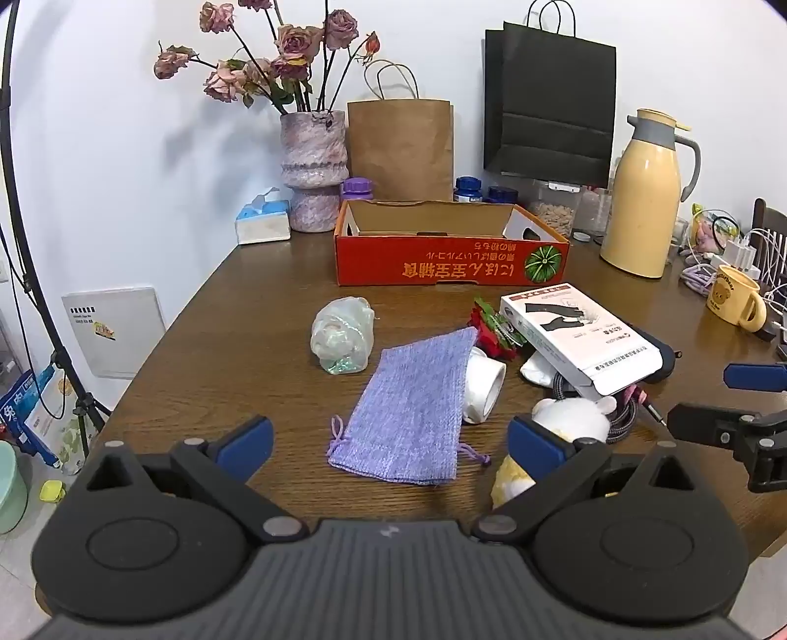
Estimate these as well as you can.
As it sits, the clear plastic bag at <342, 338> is 6 cm tall.
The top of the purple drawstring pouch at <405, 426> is 5 cm above the table.
